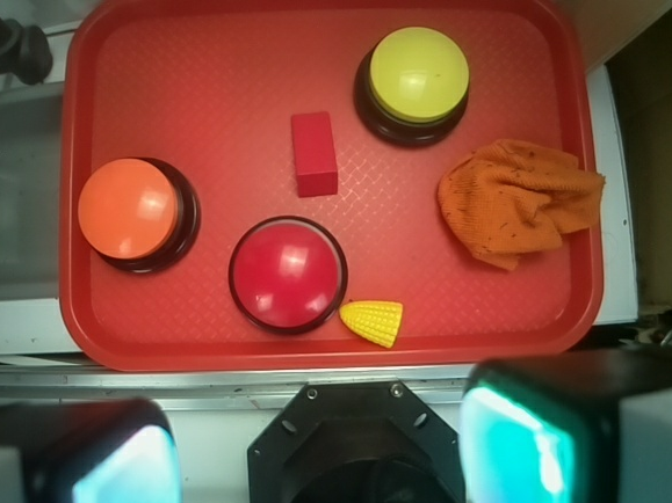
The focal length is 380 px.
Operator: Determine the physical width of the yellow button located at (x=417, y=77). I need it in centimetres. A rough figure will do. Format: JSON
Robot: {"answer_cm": 7}
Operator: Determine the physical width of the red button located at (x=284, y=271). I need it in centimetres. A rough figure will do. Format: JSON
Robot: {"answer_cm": 8}
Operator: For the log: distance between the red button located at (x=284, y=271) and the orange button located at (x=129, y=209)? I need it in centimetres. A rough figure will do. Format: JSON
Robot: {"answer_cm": 12}
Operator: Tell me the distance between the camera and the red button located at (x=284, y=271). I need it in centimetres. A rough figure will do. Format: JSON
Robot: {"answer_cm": 25}
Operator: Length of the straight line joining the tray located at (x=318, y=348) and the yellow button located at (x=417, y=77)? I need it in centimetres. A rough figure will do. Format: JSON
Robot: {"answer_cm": 21}
